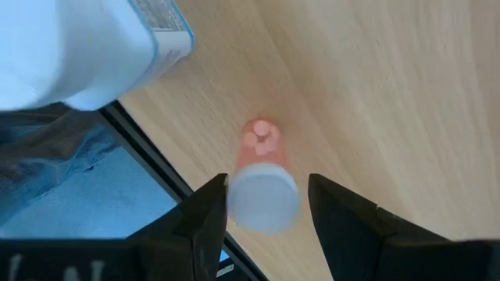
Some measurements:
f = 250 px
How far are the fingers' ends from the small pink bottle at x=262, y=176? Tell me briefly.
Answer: The small pink bottle at x=262, y=176 is located 1.0 in from the end effector's fingertips.
